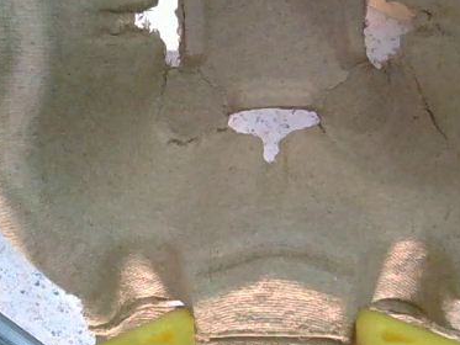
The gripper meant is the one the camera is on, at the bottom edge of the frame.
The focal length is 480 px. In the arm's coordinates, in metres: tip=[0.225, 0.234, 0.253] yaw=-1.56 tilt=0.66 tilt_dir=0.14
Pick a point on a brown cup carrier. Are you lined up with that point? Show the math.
Brown cup carrier: pixel (268, 105)
Where the gripper would land if lowered vertically: (276, 338)
Offset right in the picture ~ -0.001 m
Offset up in the picture ~ 0.049 m
Picture right, in the arm's axes = (cos(yaw), sin(yaw)) = (cos(-1.56), sin(-1.56)) = (0.011, -1.000)
Picture up, in the arm's axes = (-sin(yaw), cos(yaw)) = (1.000, 0.011)
Move = offset right * picture right + offset up * picture up = -0.001 * (0.011, -1.000) + 0.049 * (1.000, 0.011) = (0.049, 0.002) m
Target = tip + move = (0.225, 0.234) + (0.049, 0.002) = (0.274, 0.236) m
Length of the move = sqrt(0.049**2 + 0.002**2) = 0.049 m
Lined up (within 0.02 m)? 0.049 >= 0.02, so no
